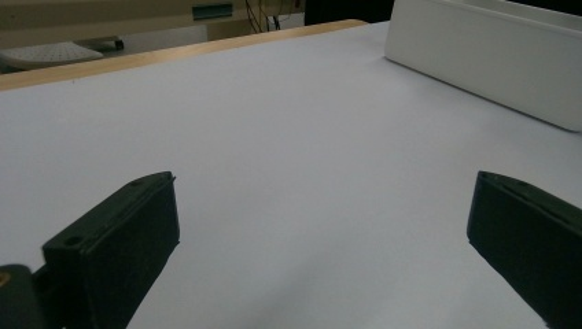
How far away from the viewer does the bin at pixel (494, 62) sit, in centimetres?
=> About 34.4 cm from the camera.
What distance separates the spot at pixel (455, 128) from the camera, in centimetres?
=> The depth is 31.1 cm.
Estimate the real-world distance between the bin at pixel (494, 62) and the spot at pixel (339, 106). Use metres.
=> About 0.193 m apart.
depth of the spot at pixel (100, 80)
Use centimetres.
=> Roughly 32.2 cm.
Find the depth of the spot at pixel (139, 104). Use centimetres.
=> That's 29.0 cm.
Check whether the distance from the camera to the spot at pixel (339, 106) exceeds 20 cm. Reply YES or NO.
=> YES.
